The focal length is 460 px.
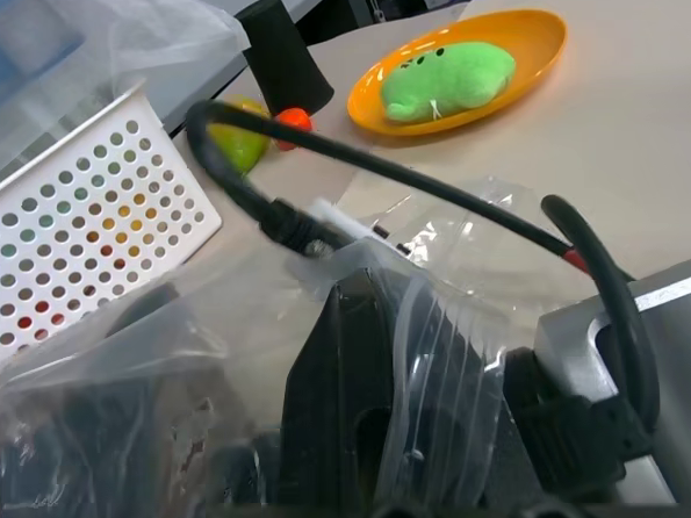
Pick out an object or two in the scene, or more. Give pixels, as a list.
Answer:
- clear plastic bag (452, 367)

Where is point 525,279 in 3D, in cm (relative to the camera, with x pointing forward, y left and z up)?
(23.9, -9.3, -1.1)

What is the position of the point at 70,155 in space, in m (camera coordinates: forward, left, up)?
(0.327, 0.201, 0.076)

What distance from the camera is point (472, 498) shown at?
67mm

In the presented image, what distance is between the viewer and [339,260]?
0.355 feet

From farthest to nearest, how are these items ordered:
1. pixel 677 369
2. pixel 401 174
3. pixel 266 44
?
pixel 266 44 → pixel 401 174 → pixel 677 369

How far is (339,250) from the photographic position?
0.110m

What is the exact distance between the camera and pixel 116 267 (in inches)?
14.40

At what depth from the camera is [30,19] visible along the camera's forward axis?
30.9 cm

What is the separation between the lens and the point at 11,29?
0.994 ft

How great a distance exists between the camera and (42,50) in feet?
1.041

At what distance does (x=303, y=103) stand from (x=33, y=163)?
0.288 metres

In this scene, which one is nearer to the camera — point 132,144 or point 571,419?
point 571,419

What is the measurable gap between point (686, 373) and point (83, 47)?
0.397 m

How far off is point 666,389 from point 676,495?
2.0 centimetres

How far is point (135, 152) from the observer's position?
356 millimetres

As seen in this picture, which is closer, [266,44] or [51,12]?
[51,12]
